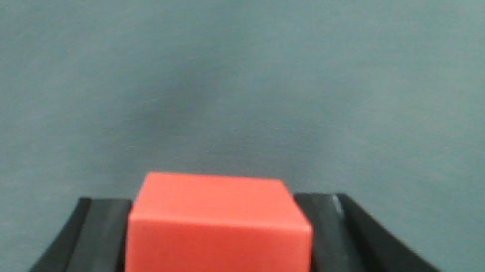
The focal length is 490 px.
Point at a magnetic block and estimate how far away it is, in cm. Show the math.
Position in the image: (219, 255)
Opposite edges: (126, 260), (309, 269)
Size in the image = sqrt((309 - 126)^2 + (269 - 260)^2) = 183 px
Actual size ≈ 3.5 cm
Distance = focal length * actual size / size in the image = 490 * 3.5 / 183 = 9.4 cm
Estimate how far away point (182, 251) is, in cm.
9.3
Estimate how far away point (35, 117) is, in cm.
35.3
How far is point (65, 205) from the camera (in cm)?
32.7
